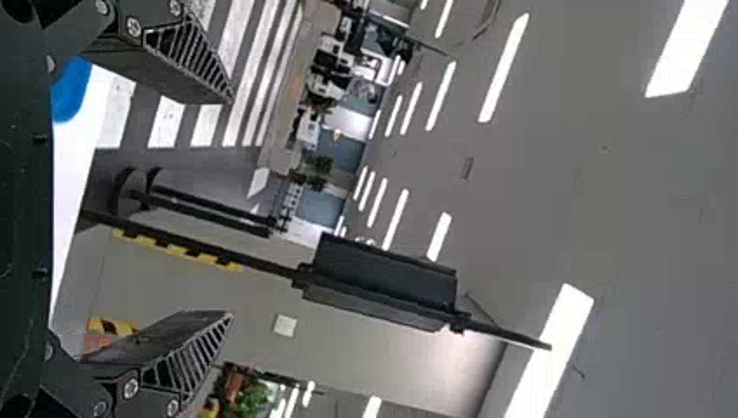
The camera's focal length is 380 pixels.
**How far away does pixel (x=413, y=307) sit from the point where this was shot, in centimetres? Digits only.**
169.6

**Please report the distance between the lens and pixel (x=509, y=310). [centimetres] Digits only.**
272.4

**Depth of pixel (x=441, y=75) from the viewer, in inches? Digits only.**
266.4

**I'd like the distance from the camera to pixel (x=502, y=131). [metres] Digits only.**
3.765

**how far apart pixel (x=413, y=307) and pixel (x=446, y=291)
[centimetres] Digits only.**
19.7

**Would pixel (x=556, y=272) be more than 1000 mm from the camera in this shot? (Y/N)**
Y

